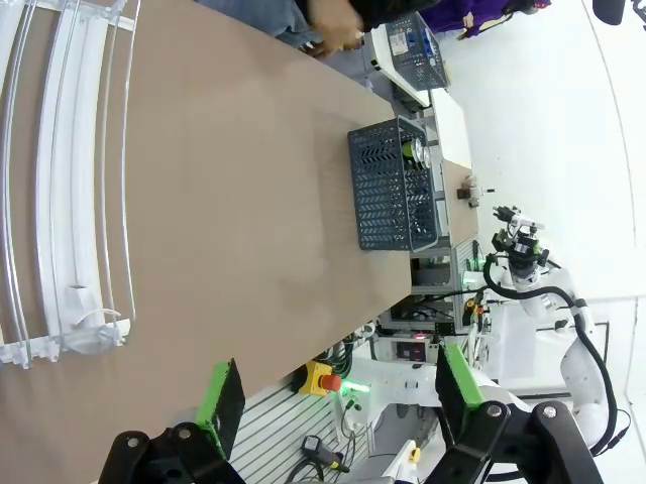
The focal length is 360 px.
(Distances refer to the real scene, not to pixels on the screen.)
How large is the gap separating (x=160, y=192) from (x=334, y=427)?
2.647ft

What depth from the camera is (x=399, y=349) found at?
2875 millimetres

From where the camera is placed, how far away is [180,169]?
0.42 metres

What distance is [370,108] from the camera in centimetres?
94.3

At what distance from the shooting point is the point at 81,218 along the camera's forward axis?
306mm

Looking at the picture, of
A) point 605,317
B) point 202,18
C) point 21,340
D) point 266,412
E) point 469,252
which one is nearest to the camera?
point 21,340

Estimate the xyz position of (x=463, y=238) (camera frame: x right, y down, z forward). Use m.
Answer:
(1.090, -0.180, 2.845)

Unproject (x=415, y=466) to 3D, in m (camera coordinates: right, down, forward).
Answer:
(0.317, 0.770, 1.192)

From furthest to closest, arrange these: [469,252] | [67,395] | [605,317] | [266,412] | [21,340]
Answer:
[605,317], [469,252], [266,412], [67,395], [21,340]

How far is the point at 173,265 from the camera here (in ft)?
1.36

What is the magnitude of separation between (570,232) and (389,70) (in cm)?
350.7

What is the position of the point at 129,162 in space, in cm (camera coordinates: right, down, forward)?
(-22.7, -11.1, 36.1)

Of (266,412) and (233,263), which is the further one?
(266,412)

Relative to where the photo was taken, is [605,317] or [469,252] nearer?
[469,252]

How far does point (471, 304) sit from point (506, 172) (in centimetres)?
209.9

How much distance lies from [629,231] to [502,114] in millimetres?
2040

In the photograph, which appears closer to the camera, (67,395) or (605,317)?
(67,395)

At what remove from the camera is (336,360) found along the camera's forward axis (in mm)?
966

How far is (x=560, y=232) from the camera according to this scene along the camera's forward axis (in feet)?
11.85

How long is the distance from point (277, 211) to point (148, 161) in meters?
0.24

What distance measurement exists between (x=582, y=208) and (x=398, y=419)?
121.42 inches

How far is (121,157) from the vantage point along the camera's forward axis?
13.82 inches

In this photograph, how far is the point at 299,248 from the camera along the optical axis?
633mm
